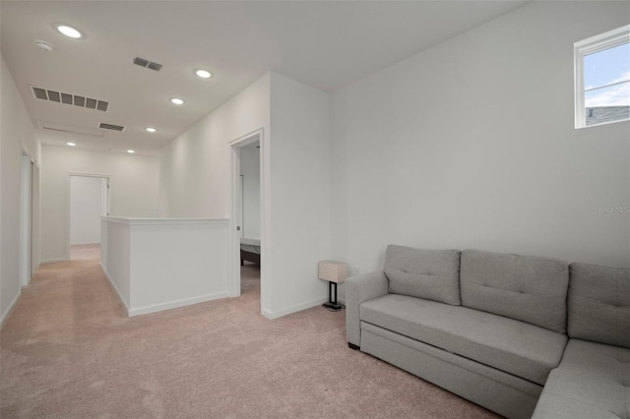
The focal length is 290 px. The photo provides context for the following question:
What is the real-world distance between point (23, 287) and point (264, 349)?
4.65 metres

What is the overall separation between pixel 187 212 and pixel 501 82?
5.33 metres

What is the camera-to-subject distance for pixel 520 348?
162 cm

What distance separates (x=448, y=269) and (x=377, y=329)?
780mm

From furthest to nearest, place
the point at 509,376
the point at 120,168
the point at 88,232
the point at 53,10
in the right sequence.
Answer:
the point at 88,232 → the point at 120,168 → the point at 53,10 → the point at 509,376

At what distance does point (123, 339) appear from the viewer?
2725 millimetres

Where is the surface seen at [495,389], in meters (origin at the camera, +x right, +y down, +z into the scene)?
(1.05, 1.05, 1.67)

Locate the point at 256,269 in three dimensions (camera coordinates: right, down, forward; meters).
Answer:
(-1.28, 1.30, 6.23)

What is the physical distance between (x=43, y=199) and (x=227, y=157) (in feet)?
19.3

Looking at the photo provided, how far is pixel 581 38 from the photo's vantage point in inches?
79.0

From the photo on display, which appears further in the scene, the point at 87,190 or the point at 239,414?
the point at 87,190

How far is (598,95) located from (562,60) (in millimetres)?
350

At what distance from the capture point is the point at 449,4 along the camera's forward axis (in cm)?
227

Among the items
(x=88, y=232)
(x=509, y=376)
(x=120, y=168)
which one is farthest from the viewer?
(x=88, y=232)

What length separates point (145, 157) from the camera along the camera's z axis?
8242 millimetres

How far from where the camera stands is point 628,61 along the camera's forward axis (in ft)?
6.40

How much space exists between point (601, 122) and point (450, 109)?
1072 millimetres

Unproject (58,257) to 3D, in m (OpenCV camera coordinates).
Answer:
(-6.28, 1.17, 7.02)

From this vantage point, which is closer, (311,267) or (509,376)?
(509,376)

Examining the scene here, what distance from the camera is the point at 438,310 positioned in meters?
2.21

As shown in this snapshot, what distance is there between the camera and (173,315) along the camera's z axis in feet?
11.1

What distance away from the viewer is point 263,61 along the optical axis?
3131 mm
